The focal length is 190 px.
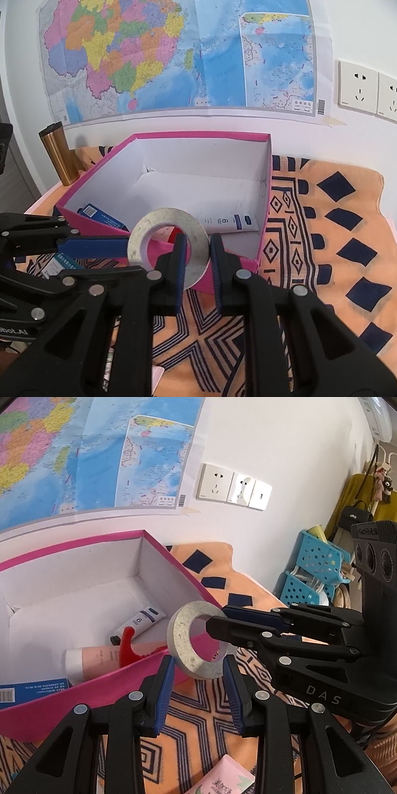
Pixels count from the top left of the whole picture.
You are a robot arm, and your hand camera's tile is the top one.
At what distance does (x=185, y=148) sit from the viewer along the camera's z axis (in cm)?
37.0

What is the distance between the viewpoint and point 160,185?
1.313 ft

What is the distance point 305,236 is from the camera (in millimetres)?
258

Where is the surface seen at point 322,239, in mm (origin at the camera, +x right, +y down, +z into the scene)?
(195, 67, 244)

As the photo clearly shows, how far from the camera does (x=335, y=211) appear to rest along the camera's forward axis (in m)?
0.282

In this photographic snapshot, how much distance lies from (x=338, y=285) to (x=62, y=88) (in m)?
0.887

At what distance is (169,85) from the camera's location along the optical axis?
34.1cm

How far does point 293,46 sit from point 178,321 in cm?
44.0

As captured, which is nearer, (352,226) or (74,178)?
(352,226)

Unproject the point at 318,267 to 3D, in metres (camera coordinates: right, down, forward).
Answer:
(0.162, 0.095, 0.204)

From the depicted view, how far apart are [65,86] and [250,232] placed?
71.4 cm

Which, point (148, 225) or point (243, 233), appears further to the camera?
point (243, 233)

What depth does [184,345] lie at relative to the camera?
0.165 m

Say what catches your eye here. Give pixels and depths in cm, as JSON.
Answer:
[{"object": "orange patterned cloth", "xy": [342, 238], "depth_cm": 23.5}, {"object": "box", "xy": [249, 264], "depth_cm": 13.5}, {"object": "gold flask", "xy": [60, 153], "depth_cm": 43.4}]

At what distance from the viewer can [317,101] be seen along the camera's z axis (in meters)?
0.249

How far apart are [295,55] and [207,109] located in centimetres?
20.8

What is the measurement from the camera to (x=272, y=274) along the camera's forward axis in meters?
0.220

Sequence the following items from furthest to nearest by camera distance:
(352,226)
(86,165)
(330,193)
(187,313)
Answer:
1. (86,165)
2. (330,193)
3. (352,226)
4. (187,313)
